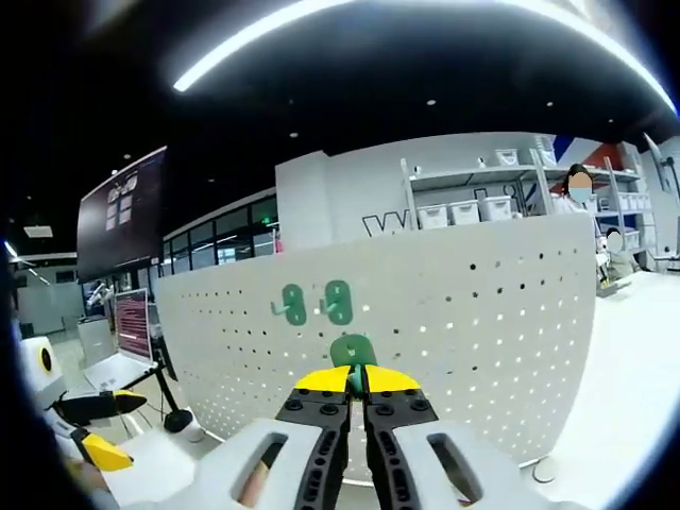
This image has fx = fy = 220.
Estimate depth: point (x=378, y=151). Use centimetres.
Along the camera's viewing axis, point (x=378, y=151) is 268.4 cm out.
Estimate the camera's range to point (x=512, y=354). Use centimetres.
Point (x=512, y=354) has a depth from the camera of 17.2 cm.
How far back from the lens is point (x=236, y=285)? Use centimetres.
The estimated depth of point (x=236, y=285) from the camera is 25.3 cm.
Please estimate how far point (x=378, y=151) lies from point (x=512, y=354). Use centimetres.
The Euclidean distance from point (x=378, y=151) to point (x=512, y=354) measures 295.0 cm.
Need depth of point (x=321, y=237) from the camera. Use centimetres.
Point (x=321, y=237) is at a depth of 268.3 cm.
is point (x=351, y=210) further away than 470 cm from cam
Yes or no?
No.
